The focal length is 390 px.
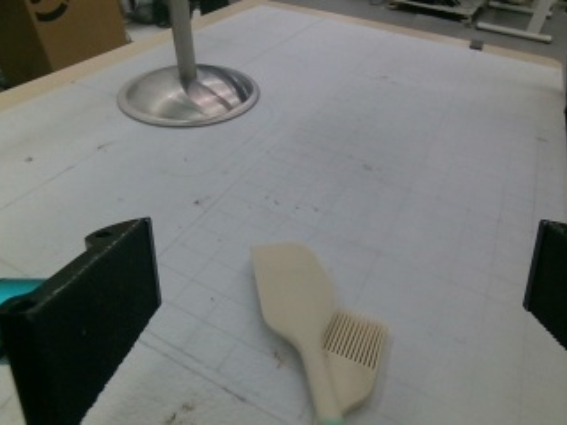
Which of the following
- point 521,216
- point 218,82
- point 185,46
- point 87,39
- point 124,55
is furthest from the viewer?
point 87,39

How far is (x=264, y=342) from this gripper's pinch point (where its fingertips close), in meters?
0.118

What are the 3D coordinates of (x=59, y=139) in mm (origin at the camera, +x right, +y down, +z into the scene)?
(-199, -66, 351)

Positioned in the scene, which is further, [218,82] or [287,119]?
[218,82]

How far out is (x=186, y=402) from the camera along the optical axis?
0.185 meters

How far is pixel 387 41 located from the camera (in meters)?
0.575

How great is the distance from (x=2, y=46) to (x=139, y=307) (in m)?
2.000

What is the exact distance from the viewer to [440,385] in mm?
193

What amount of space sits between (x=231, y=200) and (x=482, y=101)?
0.332 m

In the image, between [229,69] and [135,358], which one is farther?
[229,69]

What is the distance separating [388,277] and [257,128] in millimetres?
201

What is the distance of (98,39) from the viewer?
1773 mm

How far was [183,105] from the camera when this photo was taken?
39.7cm

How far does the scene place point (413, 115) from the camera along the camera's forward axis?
0.405m

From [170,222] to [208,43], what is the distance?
358 millimetres

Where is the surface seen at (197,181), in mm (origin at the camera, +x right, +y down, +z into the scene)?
(-68, -25, 311)

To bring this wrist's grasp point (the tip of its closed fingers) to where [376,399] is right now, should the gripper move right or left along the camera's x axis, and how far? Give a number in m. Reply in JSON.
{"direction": "right", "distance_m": 0.031}

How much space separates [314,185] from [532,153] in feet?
0.733

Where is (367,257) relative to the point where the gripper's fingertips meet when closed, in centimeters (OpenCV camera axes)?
(4.1, 2.3, 14.3)

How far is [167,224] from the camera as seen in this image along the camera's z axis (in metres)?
0.275

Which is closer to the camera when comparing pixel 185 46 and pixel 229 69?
pixel 185 46

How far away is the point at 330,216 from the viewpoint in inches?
11.19

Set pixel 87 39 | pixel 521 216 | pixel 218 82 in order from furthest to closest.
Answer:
1. pixel 87 39
2. pixel 218 82
3. pixel 521 216

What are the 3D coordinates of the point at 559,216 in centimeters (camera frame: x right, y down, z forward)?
(21.9, 0.3, 29.2)

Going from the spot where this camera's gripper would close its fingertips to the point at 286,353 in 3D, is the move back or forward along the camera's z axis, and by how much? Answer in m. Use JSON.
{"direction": "forward", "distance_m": 0.091}

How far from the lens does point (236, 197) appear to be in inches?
11.70

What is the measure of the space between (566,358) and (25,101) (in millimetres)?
499
